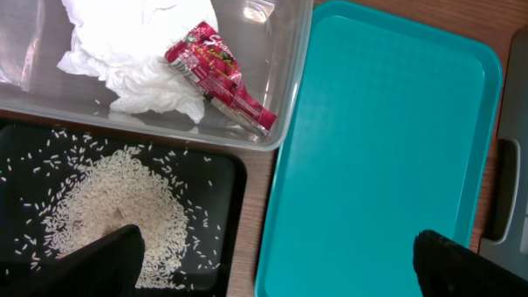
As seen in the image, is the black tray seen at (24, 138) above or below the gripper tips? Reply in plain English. In the image, the black tray seen at (24, 138) is above the gripper tips.
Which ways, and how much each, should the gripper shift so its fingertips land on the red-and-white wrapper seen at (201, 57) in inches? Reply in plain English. Go 3.2 inches to the left, 0.8 inches up and 9.1 inches forward.
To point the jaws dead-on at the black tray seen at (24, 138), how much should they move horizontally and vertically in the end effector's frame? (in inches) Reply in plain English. The alignment correction needed for the black tray seen at (24, 138) in the gripper's frame is 10.6 inches to the left and 2.2 inches down.
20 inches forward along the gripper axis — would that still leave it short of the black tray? nope
